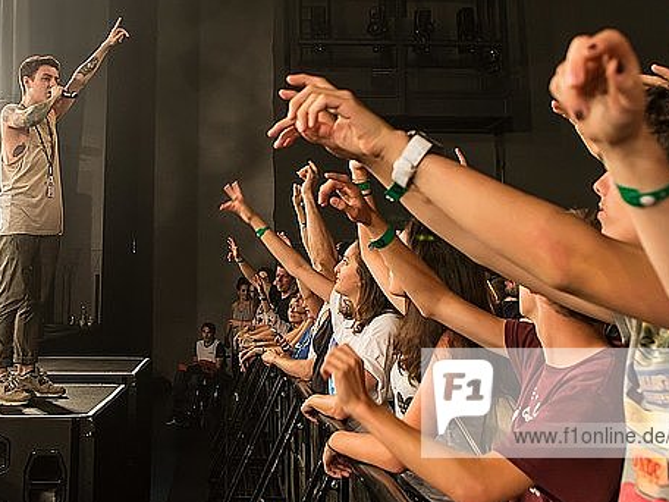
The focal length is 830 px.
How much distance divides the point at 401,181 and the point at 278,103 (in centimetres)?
616

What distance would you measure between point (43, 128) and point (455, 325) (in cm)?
211

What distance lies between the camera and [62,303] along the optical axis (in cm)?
624

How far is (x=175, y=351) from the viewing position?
7849mm

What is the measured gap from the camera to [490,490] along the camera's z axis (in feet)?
3.36

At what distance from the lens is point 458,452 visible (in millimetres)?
1091

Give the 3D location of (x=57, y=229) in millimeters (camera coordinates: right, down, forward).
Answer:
(-1017, -78, 3043)

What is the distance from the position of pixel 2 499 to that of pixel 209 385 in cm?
426

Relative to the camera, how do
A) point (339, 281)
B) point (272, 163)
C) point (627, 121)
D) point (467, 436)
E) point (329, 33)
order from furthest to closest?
point (272, 163) → point (329, 33) → point (339, 281) → point (467, 436) → point (627, 121)

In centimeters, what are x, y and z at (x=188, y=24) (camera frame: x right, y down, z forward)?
(-147, -228, 829)

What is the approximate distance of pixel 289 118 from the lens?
1.04 metres

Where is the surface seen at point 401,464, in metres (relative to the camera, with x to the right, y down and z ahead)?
(0.10, 0.32, 1.25)

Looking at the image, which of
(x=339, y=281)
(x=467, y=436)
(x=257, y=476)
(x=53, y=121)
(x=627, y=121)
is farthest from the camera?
(x=257, y=476)

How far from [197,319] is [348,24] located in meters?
3.13

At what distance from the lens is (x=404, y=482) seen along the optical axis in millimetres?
1325

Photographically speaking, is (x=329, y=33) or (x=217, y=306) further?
(x=217, y=306)

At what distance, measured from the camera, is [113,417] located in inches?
127

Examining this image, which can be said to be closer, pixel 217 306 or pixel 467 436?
pixel 467 436

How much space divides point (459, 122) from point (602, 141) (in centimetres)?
594

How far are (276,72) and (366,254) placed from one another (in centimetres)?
577

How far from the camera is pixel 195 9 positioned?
27.2 feet

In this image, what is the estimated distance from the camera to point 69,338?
5.56 metres

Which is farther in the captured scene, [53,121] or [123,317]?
[123,317]
